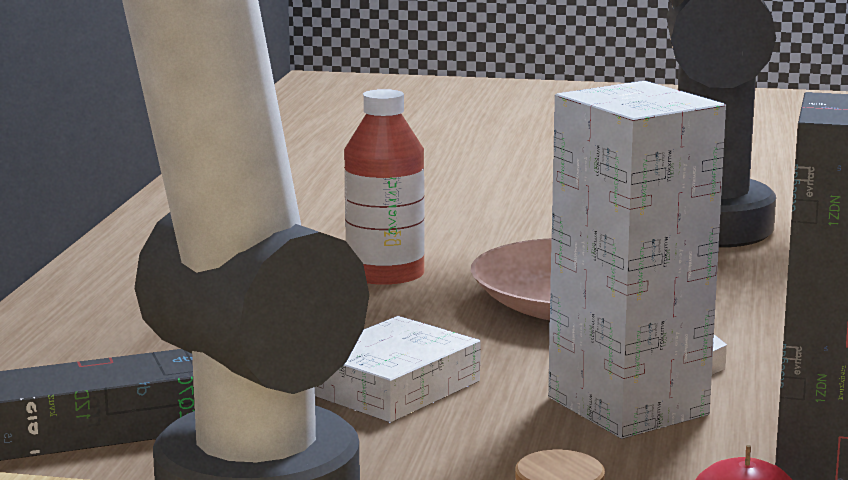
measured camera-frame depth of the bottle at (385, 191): 49.3 inches
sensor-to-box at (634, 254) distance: 38.4 inches
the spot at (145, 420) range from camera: 39.5 inches
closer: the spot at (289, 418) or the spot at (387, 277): The spot at (289, 418)
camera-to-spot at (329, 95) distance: 74.0 inches
